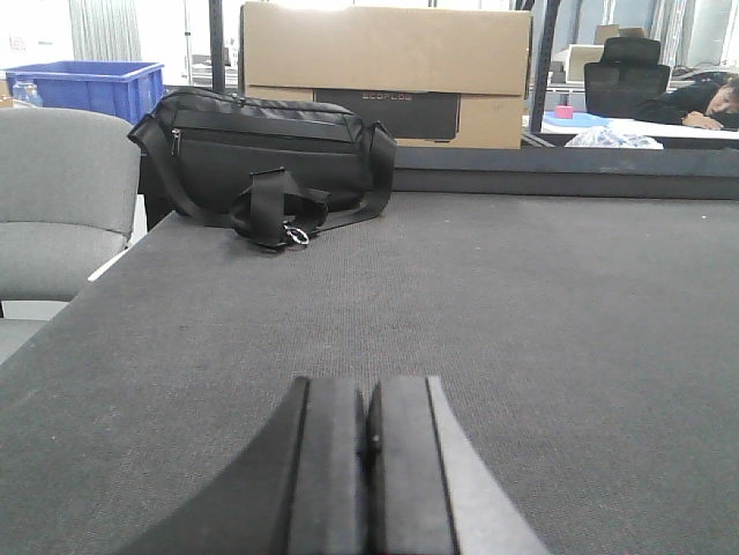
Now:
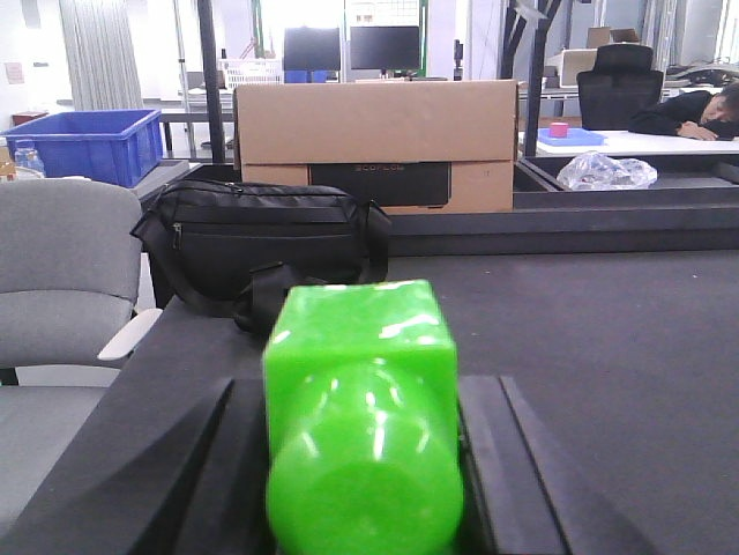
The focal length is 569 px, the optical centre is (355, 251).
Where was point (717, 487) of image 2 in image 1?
[734, 368]
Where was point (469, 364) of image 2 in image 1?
[471, 270]
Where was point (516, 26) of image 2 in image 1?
[527, 0]
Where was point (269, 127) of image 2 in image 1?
[275, 48]
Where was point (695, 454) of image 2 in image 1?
[709, 343]
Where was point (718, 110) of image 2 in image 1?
[725, 101]
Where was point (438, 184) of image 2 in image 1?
[446, 117]
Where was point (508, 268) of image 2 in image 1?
[514, 205]
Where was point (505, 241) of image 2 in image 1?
[511, 180]
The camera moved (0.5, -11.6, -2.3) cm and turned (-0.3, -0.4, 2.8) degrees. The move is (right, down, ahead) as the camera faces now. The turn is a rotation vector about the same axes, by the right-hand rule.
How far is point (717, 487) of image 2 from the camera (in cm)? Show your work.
In image 1: (734, 368)
Lens distortion: small
Without the rotation = (734, 368) rotated by (0.3, 0.4, -2.8) degrees = (745, 347)
Disparity in y = 347 - 487 = -140 px
Pixels from centre = 347 - 251 = 96 px
Depth = (focal length * move down - pixels from centre * move ahead) / disparity = (569 * (-11.6) - 96 * (-2.3)) / (-140) = (-6600.4 - (-220.8)) / (-140) = -6379.6 / (-140) = 45.6 cm
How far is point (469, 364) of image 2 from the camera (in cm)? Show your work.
In image 1: (471, 270)
Lens distortion: small
Without the rotation = (471, 270) rotated by (0.3, 0.4, -2.8) degrees = (476, 261)
Disparity in y = 261 - 364 = -103 px
Pixels from centre = 261 - 251 = 10 px
Depth = (focal length * move down - pixels from centre * move ahead) / disparity = (569 * (-11.6) - 10 * (-2.3)) / (-103) = (-6600.4 - (-23)) / (-103) = -6577.4 / (-103) = 63.9 cm
